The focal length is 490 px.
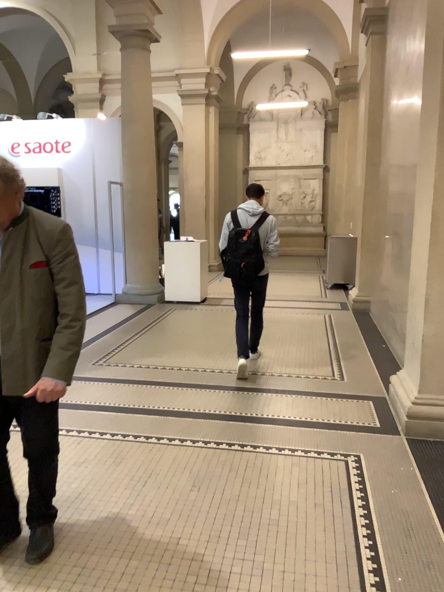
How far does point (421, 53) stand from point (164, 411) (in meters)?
3.17

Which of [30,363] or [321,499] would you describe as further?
[321,499]

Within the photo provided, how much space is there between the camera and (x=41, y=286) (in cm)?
195

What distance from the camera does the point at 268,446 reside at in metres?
3.19

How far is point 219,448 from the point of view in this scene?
125 inches

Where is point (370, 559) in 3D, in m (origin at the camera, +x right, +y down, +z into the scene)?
(0.64, 1.16, 2.16)

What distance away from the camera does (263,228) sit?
14.7ft

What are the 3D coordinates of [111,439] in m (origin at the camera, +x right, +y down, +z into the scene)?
(-0.74, 0.96, 3.28)

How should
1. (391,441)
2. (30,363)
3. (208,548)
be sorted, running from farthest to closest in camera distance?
(391,441)
(208,548)
(30,363)

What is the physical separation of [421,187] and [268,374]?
2.08 m

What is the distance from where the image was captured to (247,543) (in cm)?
226

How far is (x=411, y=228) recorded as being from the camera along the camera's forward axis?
3.63 metres

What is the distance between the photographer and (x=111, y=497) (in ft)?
8.57

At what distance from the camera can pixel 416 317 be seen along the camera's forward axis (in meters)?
3.50

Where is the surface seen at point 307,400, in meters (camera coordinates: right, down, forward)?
(0.68, 0.85, 3.96)

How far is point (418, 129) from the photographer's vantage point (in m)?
3.52

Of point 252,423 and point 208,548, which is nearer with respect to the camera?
point 208,548

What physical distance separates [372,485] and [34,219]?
2.21 meters

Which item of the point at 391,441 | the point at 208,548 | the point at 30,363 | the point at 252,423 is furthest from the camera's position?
the point at 252,423

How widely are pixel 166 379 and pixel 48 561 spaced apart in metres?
2.33

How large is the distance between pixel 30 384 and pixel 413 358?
105 inches

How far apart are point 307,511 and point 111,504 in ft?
3.31
